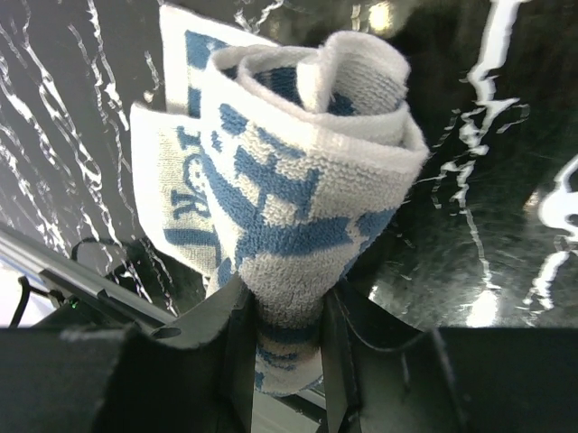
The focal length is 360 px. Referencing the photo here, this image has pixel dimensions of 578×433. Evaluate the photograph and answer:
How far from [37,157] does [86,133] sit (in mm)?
101

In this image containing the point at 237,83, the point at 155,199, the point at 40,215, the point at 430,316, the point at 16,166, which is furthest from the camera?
the point at 40,215

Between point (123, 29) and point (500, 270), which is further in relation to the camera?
point (123, 29)

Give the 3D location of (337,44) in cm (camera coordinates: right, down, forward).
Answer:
(1.2, -4.7, 9.4)

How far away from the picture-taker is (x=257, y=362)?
0.13 m

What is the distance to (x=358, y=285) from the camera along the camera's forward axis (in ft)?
0.57

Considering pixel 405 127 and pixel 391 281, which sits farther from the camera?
pixel 391 281

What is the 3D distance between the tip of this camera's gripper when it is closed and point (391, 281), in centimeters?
4.9

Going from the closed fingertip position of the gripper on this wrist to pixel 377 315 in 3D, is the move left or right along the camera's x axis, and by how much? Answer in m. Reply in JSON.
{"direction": "right", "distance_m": 0.022}

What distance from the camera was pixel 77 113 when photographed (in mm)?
229

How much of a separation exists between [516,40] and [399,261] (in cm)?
8.9

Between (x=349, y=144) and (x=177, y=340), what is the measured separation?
53mm

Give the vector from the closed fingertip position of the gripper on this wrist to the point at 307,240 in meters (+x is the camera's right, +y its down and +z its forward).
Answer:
(0.006, -0.014, -0.057)

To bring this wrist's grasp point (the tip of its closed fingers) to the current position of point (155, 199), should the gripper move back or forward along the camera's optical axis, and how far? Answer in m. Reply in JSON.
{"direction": "forward", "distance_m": 0.062}

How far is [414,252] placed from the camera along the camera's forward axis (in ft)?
0.48

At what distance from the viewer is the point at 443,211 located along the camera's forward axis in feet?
0.43

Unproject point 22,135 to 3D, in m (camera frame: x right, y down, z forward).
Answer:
(-0.227, -0.071, 0.293)

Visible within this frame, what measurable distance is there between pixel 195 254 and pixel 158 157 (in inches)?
2.50

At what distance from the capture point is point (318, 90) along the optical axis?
0.09 m

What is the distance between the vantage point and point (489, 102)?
4.10 inches

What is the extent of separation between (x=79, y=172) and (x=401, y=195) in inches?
10.46

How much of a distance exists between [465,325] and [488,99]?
0.10 meters

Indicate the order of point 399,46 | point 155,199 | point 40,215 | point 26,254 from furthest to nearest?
point 26,254, point 40,215, point 155,199, point 399,46

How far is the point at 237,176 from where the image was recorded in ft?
0.30

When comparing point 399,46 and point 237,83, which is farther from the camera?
point 399,46

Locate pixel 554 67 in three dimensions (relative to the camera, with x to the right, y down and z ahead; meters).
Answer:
(0.069, -0.040, 0.092)

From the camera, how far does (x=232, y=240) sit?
0.339 ft
